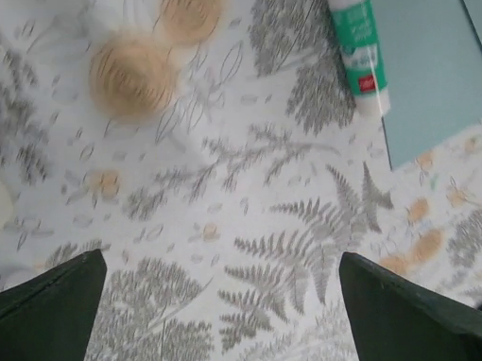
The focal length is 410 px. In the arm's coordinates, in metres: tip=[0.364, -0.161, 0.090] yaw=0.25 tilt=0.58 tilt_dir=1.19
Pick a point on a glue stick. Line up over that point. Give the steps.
Glue stick: at (349, 7)
Spot straight below the gripper: (168, 189)
Gap right in the picture ≈ 0.090 m
Gap up in the picture ≈ 0.089 m
Picture right, in the arm's axes = (cos(yaw), sin(yaw)) = (cos(0.25), sin(0.25)) = (0.969, 0.247)
Picture up, in the arm's axes = (-sin(yaw), cos(yaw)) = (-0.247, 0.969)
Move = gap right × picture right + gap up × picture up = 0.090 × (0.969, 0.247) + 0.089 × (-0.247, 0.969) = (0.065, 0.108) m
Goal = tip + move = (0.364, -0.161) + (0.065, 0.108) = (0.429, -0.053) m
Distance to move = √(0.065² + 0.108²) = 0.126 m
Lined up to begin with (within 0.02 m)? 0.126 ≥ 0.02, so no
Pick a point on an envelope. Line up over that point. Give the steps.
Envelope: at (449, 21)
Spot straight below the gripper: (168, 189)
Gap right in the picture ≈ 0.171 m
Gap up in the picture ≈ 0.084 m
Picture right, in the arm's axes = (cos(yaw), sin(yaw)) = (cos(0.25), sin(0.25)) = (0.969, 0.247)
Picture up, in the arm's axes = (-sin(yaw), cos(yaw)) = (-0.247, 0.969)
Move = gap right × picture right + gap up × picture up = 0.171 × (0.969, 0.247) + 0.084 × (-0.247, 0.969) = (0.145, 0.124) m
Goal = tip + move = (0.364, -0.161) + (0.145, 0.124) = (0.509, -0.037) m
Distance to move = √(0.145² + 0.124²) = 0.191 m
Lined up to begin with (within 0.02 m)? 0.191 ≥ 0.02, so no
